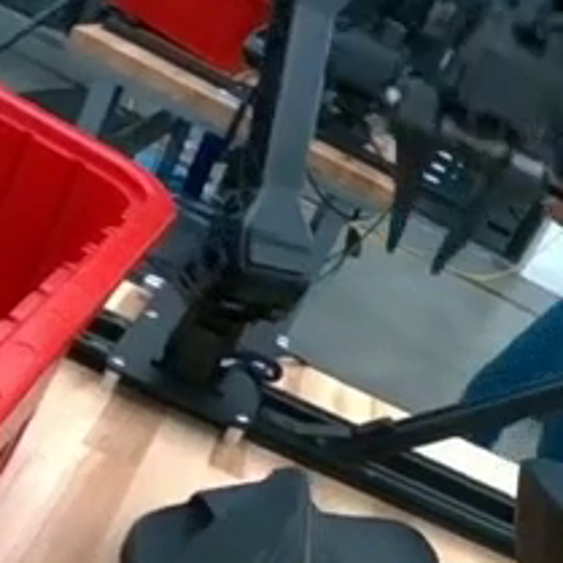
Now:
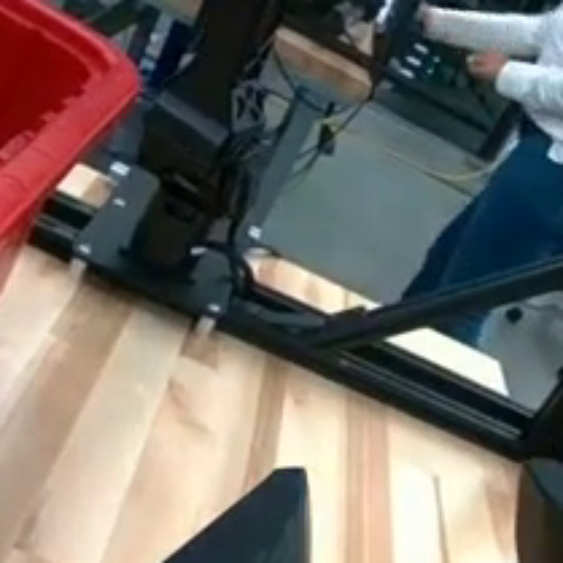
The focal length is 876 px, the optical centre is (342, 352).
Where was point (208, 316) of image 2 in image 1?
[236, 426]
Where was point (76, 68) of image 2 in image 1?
[116, 197]
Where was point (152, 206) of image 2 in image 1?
[184, 319]
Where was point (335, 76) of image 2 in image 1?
[361, 184]
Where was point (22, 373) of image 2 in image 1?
[55, 484]
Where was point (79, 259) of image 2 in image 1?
[112, 371]
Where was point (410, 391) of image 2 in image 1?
[438, 502]
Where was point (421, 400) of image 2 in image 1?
[449, 510]
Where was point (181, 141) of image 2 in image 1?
[214, 258]
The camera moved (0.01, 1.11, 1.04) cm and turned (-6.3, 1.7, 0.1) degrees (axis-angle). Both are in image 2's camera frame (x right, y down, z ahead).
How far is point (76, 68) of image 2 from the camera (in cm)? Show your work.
Same point in image 1: (116, 197)
Lens distortion: small
With the camera's turn undone = (116, 197) rotated by (6.3, -1.7, -0.1) degrees = (81, 94)
Disparity in y = 94 - 68 = 26 px
Pixels from centre = 94 - 352 = -258 px
Depth = (focal length * move down - pixels from centre * move ahead) / disparity = (876 * 1.11 - (-258) * 1.04) / 26 = (972.36 - (-268.32)) / 26 = 1240.68 / 26 = 47.7 cm
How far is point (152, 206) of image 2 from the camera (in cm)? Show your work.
Same point in image 1: (184, 319)
Lens distortion: small
With the camera's turn undone = (184, 319) rotated by (6.3, -1.7, -0.1) degrees = (155, 222)
Disparity in y = 222 - 206 = 16 px
Pixels from centre = 222 - 352 = -130 px
Depth = (focal length * move down - pixels from centre * move ahead) / disparity = (876 * 1.11 - (-130) * 1.04) / 16 = (972.36 - (-135.2)) / 16 = 1107.56 / 16 = 69.2 cm
